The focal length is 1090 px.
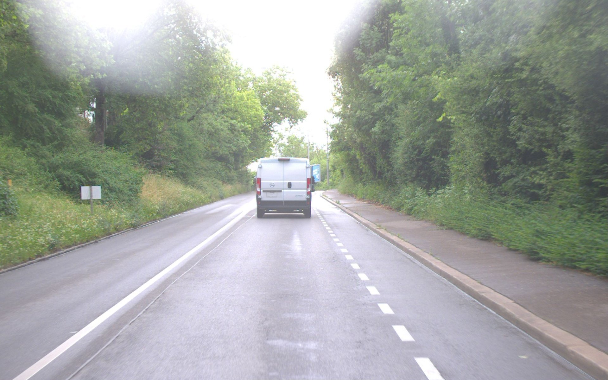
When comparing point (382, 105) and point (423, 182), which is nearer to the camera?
point (423, 182)

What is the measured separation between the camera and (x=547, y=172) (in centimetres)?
2256

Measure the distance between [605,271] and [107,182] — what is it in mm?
25227

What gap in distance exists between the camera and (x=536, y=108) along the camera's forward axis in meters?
19.9

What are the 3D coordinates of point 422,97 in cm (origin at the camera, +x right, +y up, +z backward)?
(393, 288, -3535)

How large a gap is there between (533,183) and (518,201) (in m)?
0.78

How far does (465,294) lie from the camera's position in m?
14.2

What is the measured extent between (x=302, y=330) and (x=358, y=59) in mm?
37777

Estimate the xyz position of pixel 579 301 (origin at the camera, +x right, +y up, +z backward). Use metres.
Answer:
(3.04, -1.26, -11.88)

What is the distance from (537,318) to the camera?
10879 mm

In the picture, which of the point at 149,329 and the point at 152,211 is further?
the point at 152,211

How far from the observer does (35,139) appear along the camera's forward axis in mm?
37651

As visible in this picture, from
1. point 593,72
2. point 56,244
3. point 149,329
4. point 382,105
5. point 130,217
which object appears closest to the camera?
point 149,329

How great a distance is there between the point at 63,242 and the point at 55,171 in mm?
12345

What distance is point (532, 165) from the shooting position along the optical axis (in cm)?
2331

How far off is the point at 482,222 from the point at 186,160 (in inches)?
1970

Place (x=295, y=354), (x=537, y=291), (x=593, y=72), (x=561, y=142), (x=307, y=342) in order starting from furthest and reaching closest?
(x=561, y=142), (x=593, y=72), (x=537, y=291), (x=307, y=342), (x=295, y=354)

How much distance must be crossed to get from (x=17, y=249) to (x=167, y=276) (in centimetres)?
509

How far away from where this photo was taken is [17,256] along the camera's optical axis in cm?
2088

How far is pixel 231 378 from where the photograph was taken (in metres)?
8.27

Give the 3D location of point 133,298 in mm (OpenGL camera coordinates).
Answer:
(-2137, -1419, -13795)

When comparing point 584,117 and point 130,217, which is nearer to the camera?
point 584,117

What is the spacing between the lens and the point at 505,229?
2092 centimetres
